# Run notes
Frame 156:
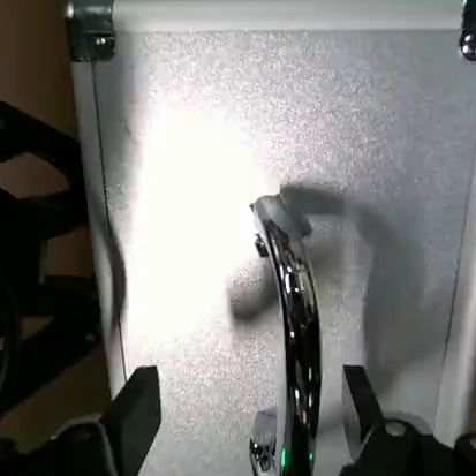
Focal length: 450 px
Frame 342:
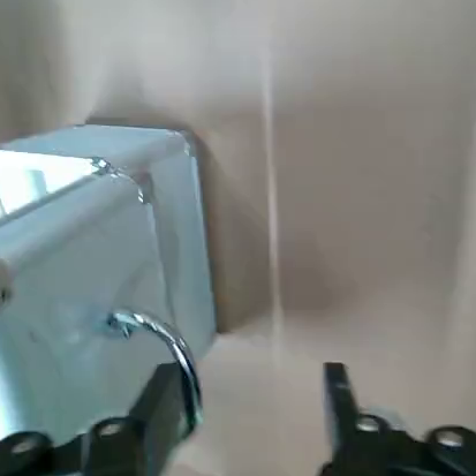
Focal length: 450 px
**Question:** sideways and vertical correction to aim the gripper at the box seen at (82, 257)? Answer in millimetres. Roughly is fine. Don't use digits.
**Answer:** One hundred eleven millimetres left, twenty millimetres up

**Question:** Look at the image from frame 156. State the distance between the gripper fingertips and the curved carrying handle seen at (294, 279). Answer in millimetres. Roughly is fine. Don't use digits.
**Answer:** Forty-two millimetres

